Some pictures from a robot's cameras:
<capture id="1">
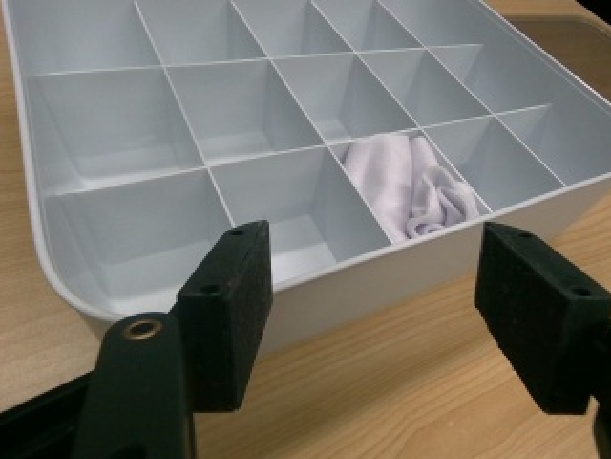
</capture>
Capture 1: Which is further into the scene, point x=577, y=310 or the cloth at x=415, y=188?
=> The cloth at x=415, y=188
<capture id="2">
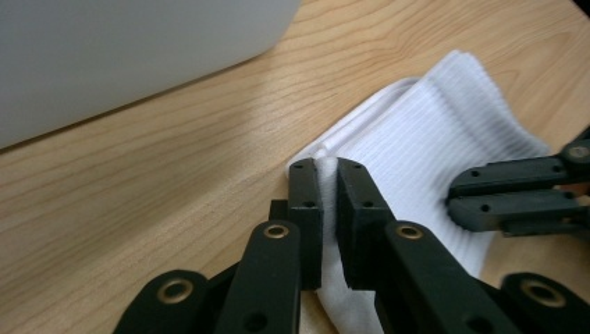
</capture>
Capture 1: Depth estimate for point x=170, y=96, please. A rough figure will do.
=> Approximately 0.26 meters
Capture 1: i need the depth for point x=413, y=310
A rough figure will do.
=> Approximately 0.27 meters
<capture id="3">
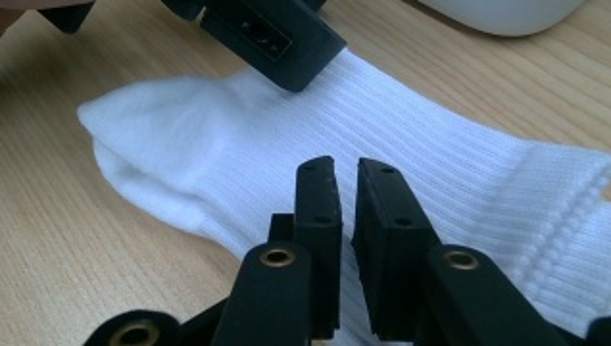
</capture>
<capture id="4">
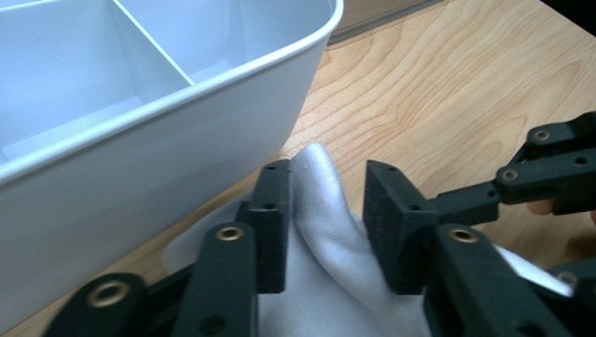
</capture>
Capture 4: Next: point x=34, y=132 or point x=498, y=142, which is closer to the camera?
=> Point x=34, y=132
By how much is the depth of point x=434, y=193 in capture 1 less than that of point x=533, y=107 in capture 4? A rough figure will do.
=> 0.09 meters
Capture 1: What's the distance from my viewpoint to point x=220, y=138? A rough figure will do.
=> Approximately 0.31 meters
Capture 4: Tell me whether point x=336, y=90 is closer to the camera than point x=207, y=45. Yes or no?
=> No
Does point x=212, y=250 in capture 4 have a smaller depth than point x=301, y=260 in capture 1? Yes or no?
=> Yes
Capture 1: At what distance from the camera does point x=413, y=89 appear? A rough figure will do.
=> Approximately 0.35 meters
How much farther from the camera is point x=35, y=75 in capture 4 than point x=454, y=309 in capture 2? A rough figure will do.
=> 0.15 meters
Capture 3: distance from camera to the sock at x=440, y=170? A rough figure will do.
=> Approximately 0.12 meters
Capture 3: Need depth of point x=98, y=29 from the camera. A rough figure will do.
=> Approximately 0.20 meters
